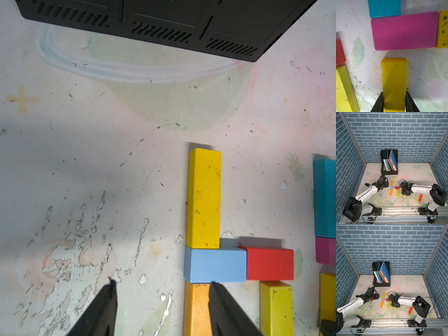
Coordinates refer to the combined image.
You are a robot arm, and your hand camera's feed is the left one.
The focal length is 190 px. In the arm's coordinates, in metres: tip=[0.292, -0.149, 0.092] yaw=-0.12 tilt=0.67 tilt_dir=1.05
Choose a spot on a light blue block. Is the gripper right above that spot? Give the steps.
Light blue block: pixel (215, 264)
Where the gripper would land: (137, 247)
Error right in the picture ≈ 0.071 m
Error up in the picture ≈ -0.016 m
Picture right, in the arm's axes = (cos(yaw), sin(yaw)) = (cos(-0.12), sin(-0.12)) = (0.993, -0.120)
Picture up, in the arm's axes = (-sin(yaw), cos(yaw)) = (0.120, 0.993)
Move = error right * picture right + error up * picture up = 0.071 * (0.993, -0.120) + (-0.016) * (0.120, 0.993) = (0.069, -0.024) m
Target = tip + move = (0.292, -0.149) + (0.069, -0.024) = (0.361, -0.173) m
Distance to move = sqrt(0.069^2 + (-0.024)^2) = 0.073 m
Lined up (within 0.02 m)? 0.073 >= 0.02, so no
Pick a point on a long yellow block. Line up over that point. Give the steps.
Long yellow block: pixel (203, 198)
Where the gripper would land: (137, 247)
Error right in the picture ≈ 0.060 m
Error up in the picture ≈ 0.043 m
Picture right, in the arm's axes = (cos(yaw), sin(yaw)) = (cos(-0.12), sin(-0.12)) = (0.993, -0.120)
Picture up, in the arm's axes = (-sin(yaw), cos(yaw)) = (0.120, 0.993)
Move = error right * picture right + error up * picture up = 0.060 * (0.993, -0.120) + 0.043 * (0.120, 0.993) = (0.065, 0.035) m
Target = tip + move = (0.292, -0.149) + (0.065, 0.035) = (0.357, -0.114) m
Distance to move = sqrt(0.065^2 + 0.035^2) = 0.074 m
Lined up to begin with (within 0.02 m)? 0.074 >= 0.02, so no
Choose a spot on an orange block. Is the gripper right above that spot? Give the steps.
Orange block: pixel (194, 310)
Where the gripper would land: (137, 247)
Error right in the picture ≈ 0.051 m
Error up in the picture ≈ -0.051 m
Picture right, in the arm's axes = (cos(yaw), sin(yaw)) = (cos(-0.12), sin(-0.12)) = (0.993, -0.120)
Picture up, in the arm's axes = (-sin(yaw), cos(yaw)) = (0.120, 0.993)
Move = error right * picture right + error up * picture up = 0.051 * (0.993, -0.120) + (-0.051) * (0.120, 0.993) = (0.045, -0.057) m
Target = tip + move = (0.292, -0.149) + (0.045, -0.057) = (0.337, -0.206) m
Distance to move = sqrt(0.045^2 + (-0.057)^2) = 0.073 m
Lined up (within 0.02 m)? 0.073 >= 0.02, so no
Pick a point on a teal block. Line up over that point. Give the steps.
Teal block: pixel (329, 198)
Where the gripper would land: (137, 247)
Error right in the picture ≈ 0.227 m
Error up in the picture ≈ 0.044 m
Picture right, in the arm's axes = (cos(yaw), sin(yaw)) = (cos(-0.12), sin(-0.12)) = (0.993, -0.120)
Picture up, in the arm's axes = (-sin(yaw), cos(yaw)) = (0.120, 0.993)
Move = error right * picture right + error up * picture up = 0.227 * (0.993, -0.120) + 0.044 * (0.120, 0.993) = (0.231, 0.016) m
Target = tip + move = (0.292, -0.149) + (0.231, 0.016) = (0.523, -0.133) m
Distance to move = sqrt(0.231^2 + 0.016^2) = 0.232 m
Lined up to begin with (within 0.02 m)? 0.232 >= 0.02, so no
